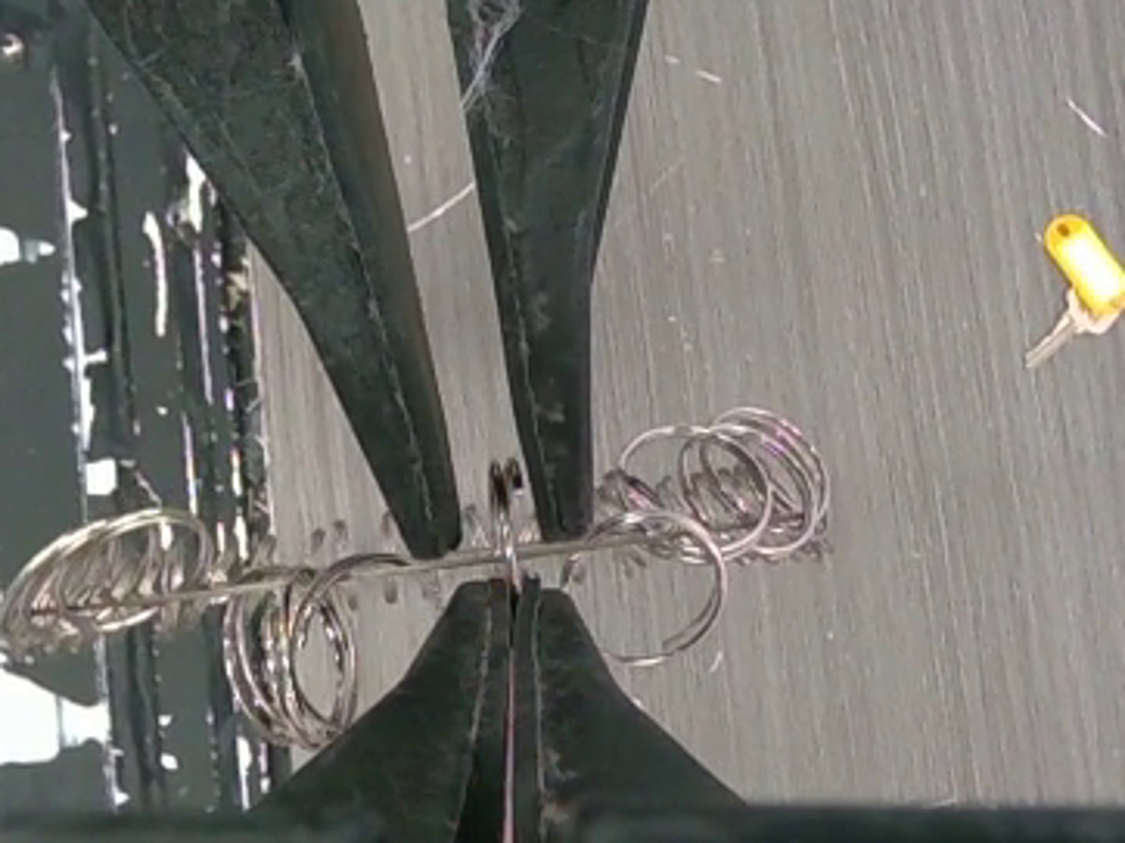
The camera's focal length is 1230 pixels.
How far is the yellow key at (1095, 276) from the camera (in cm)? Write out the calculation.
True size ≈ 5.0 cm
Endpoints: (1056, 218), (1120, 313)
Size in the image = √((1120 − 1056)² + (313 − 218)²) = 115 px
Distance = focal length × true size ÷ size in the image = 1230 × 5.0 ÷ 115 = 53.5 cm
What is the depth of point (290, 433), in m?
0.491
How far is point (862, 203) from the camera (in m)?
0.529
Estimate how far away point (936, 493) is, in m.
0.524
